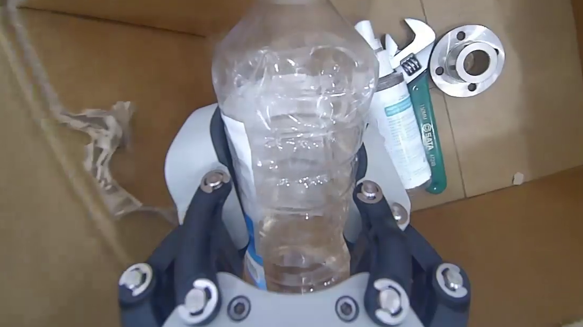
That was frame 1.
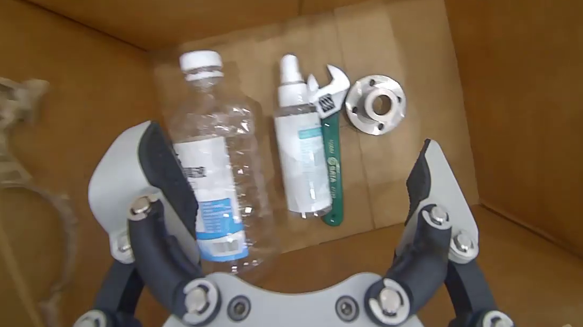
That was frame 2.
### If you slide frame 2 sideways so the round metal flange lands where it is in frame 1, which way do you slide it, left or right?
right

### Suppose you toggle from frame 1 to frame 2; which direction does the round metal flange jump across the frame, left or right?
left

